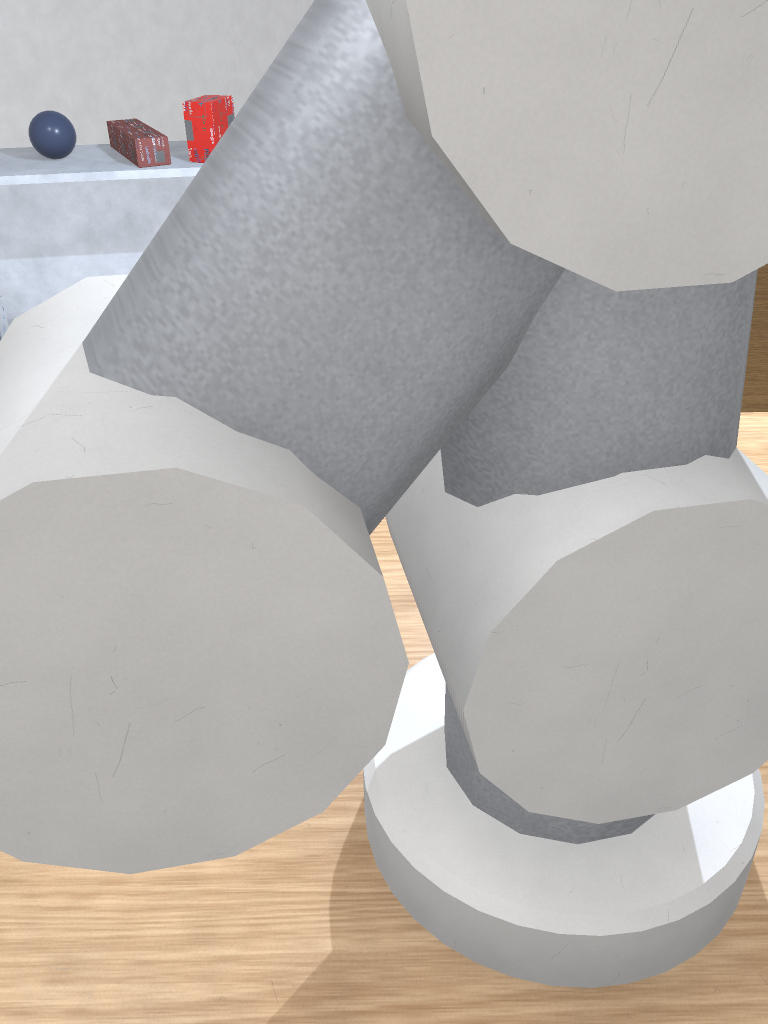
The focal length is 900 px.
<question>Given point (491, 500) and point (55, 580), return the one closer to the camera.</question>
<answer>Point (55, 580)</answer>
<question>Estimate the camera's range to point (499, 702).</question>
<answer>22.2cm</answer>
<question>Can you tell how far point (646, 696) is from the camera?</question>
<answer>23.1cm</answer>
<question>Find the depth of point (439, 710).</question>
<answer>33.9cm</answer>
<question>Given point (0, 214) and point (518, 928), return the one closer to the camera.</question>
<answer>Point (518, 928)</answer>
